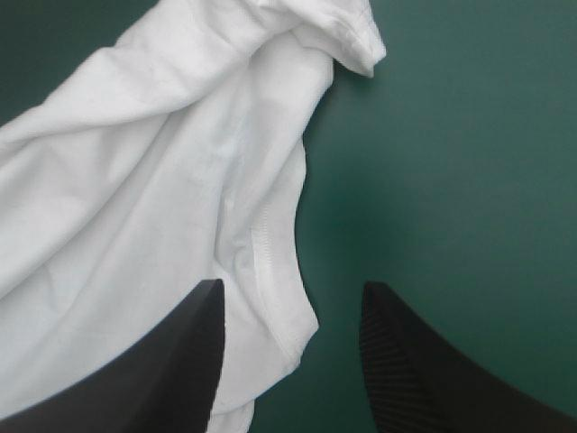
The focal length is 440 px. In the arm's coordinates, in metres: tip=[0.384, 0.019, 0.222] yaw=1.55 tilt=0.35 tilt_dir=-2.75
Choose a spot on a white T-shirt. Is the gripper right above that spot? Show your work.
White T-shirt: at (151, 180)
Spot straight below the gripper: (323, 241)
Error right in the picture ~ -0.101 m
Error up in the picture ~ 0.034 m
Picture right, in the arm's axes = (cos(yaw), sin(yaw)) = (cos(1.55), sin(1.55)) = (0.021, 1.000)
Picture up, in the arm's axes = (-sin(yaw), cos(yaw)) = (-1.000, 0.021)
Move = error right * picture right + error up * picture up = -0.101 * (0.021, 1.000) + 0.034 * (-1.000, 0.021) = (-0.036, -0.100) m
New position = tip + move = (0.384, 0.019) + (-0.036, -0.100) = (0.348, -0.081) m
Length of the move = sqrt((-0.036)**2 + (-0.100)**2) = 0.106 m
Lined up (within 0.02 m)? 0.106 >= 0.02, so no
